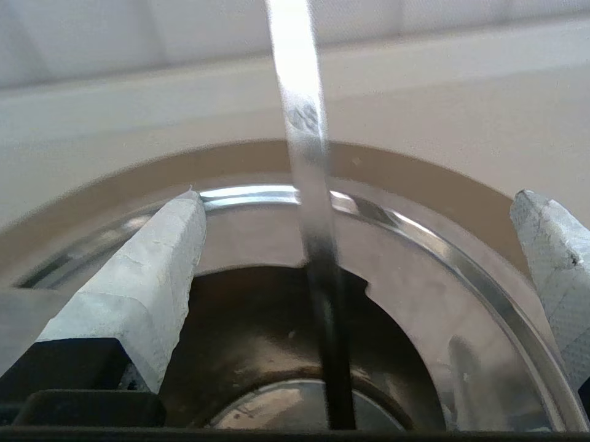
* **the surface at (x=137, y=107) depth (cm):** 27
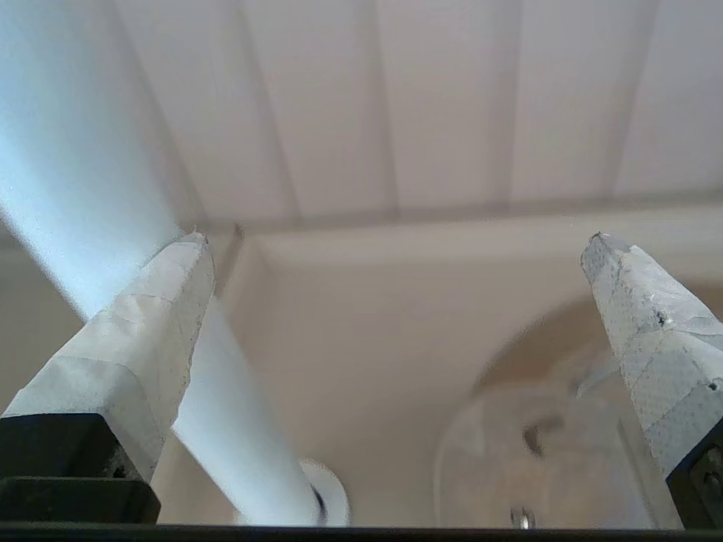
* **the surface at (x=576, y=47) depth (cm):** 33
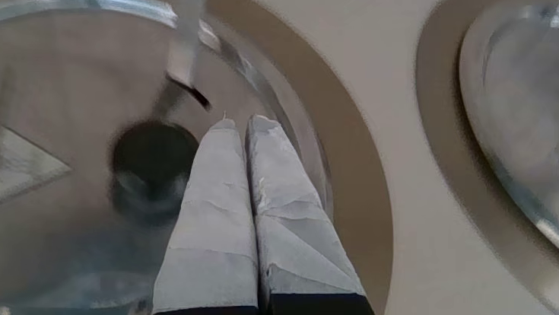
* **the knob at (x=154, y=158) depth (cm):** 22
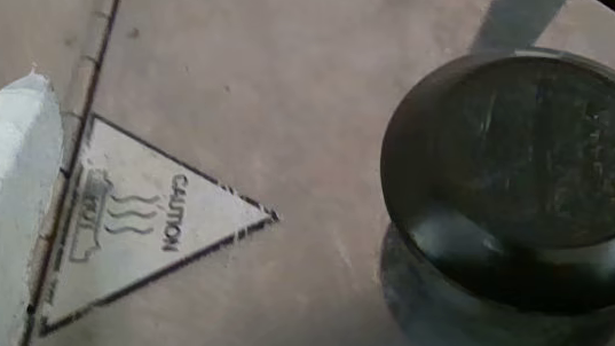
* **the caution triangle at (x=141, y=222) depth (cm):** 13
